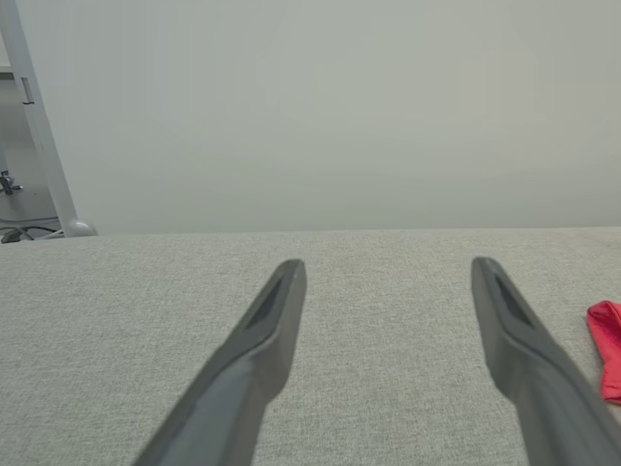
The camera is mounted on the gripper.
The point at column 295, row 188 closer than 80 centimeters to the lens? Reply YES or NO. YES
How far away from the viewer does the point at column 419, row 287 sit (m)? 0.317 meters
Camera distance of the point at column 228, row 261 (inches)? 14.1 inches
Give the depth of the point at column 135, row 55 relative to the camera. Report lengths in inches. 21.2 inches
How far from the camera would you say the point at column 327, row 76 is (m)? 0.536 meters
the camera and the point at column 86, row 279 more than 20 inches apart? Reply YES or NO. NO
